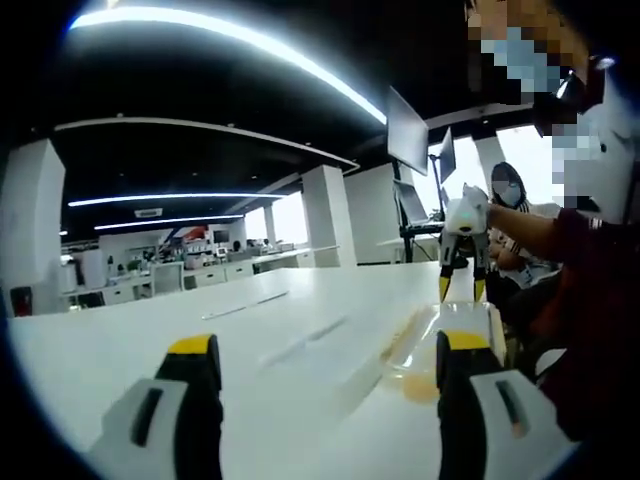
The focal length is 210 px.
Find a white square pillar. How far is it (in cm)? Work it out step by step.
Position in the image: (323, 184)
Edges: (307, 219), (348, 214)
Apparent size = √((348 - 307)² + (219 - 214)²) = 41 px
Real size ≈ 99.9 cm
Depth = focal length · real size / apparent size = 210 · 99.9 / 41 = 511.7 cm
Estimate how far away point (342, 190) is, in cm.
519.1
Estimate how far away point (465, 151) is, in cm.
364.9
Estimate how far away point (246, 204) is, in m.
6.390
